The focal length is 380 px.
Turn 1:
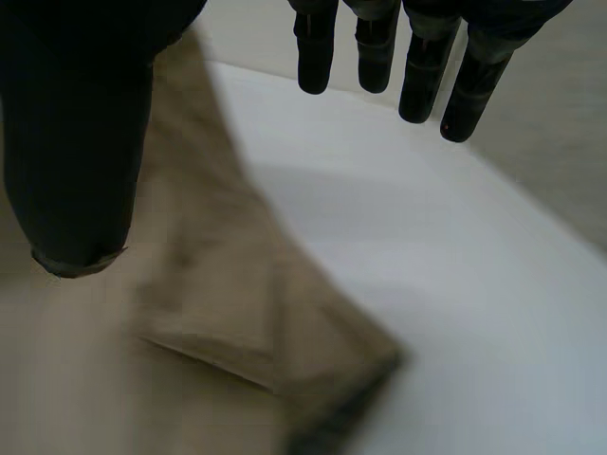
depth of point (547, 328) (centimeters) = 33.7
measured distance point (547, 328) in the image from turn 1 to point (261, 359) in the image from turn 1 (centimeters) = 27.7
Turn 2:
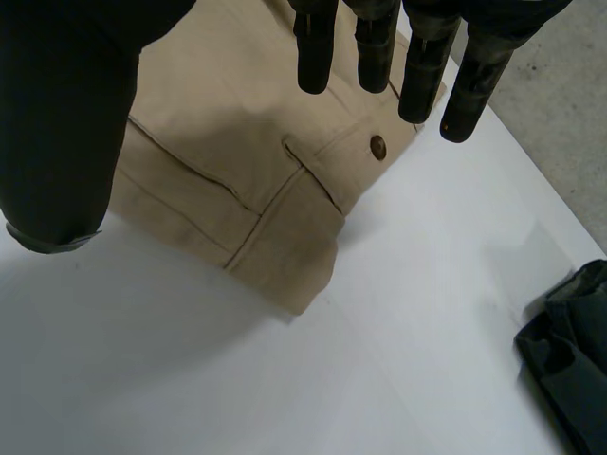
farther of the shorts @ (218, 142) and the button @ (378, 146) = button
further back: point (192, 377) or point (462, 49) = point (462, 49)
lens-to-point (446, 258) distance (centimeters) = 28.4
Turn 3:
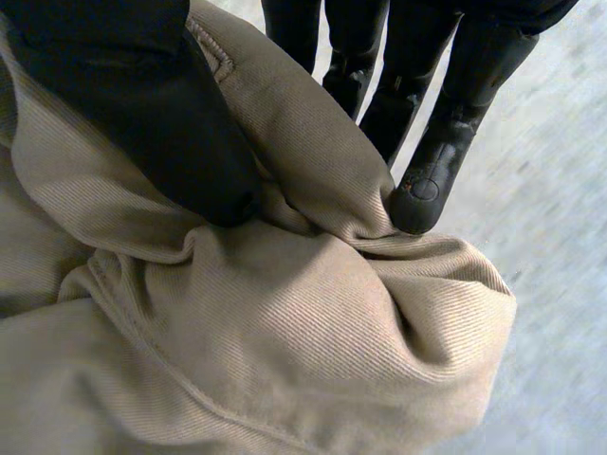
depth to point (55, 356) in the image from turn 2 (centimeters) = 11.9
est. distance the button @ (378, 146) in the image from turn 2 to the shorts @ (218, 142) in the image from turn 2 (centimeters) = 14.4
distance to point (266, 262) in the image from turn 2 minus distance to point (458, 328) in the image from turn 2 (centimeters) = -6.5
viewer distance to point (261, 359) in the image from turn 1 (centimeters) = 21.5
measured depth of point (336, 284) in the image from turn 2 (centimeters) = 20.5
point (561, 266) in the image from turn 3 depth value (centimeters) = 44.1
